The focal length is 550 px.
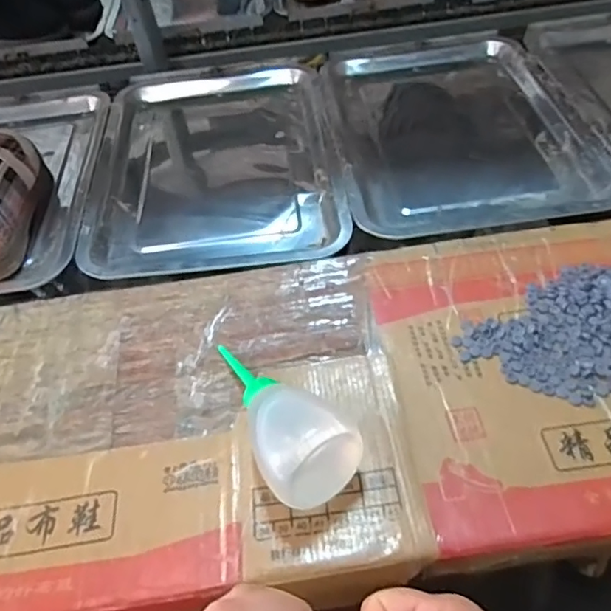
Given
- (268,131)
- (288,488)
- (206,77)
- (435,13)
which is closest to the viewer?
(288,488)

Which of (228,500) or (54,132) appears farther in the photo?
(54,132)

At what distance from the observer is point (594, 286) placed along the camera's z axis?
0.449 metres

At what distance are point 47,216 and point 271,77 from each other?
0.344 meters

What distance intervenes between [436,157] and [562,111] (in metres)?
0.155

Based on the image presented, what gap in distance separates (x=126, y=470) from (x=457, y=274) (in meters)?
0.310

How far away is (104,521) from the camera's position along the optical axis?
0.378 m

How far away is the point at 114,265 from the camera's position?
0.528 metres

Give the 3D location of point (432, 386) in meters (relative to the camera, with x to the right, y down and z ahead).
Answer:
(0.096, 0.061, 0.420)

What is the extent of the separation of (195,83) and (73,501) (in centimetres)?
56.3

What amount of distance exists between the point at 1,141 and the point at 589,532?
0.684m

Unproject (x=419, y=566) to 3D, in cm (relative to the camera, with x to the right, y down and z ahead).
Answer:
(7.1, 16.1, 34.6)

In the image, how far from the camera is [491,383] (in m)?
0.417

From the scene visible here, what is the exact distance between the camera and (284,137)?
0.663 m

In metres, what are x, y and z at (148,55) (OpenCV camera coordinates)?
(-0.220, -0.352, 0.763)

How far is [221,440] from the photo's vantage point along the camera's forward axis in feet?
1.348

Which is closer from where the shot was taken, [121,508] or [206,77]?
[121,508]

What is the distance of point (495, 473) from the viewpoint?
14.72 inches

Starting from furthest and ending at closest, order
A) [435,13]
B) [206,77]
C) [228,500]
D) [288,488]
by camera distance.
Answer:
[435,13]
[206,77]
[228,500]
[288,488]

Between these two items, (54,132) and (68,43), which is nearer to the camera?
(54,132)

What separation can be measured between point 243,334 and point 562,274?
0.280 meters

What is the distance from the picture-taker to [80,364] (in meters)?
0.467

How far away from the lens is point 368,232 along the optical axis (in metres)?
0.518
